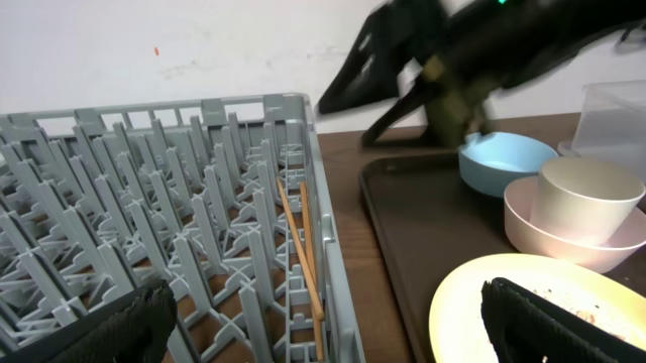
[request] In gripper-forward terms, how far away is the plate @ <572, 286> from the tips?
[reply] 13.9 cm
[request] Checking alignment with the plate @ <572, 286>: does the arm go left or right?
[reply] right
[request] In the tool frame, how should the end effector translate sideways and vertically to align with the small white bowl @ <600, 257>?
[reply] right by 23.6 cm and down by 10.8 cm
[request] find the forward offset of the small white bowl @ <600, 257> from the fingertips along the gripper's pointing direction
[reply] 15.1 cm
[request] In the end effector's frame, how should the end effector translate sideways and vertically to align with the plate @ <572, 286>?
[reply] right by 21.2 cm and down by 13.0 cm
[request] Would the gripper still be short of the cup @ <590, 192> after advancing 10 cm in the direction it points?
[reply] yes
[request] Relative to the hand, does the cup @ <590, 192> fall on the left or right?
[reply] right
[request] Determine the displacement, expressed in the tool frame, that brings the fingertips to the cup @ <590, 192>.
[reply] right by 22.7 cm, down by 5.7 cm and forward by 17.5 cm
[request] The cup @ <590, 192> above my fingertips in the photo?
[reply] yes
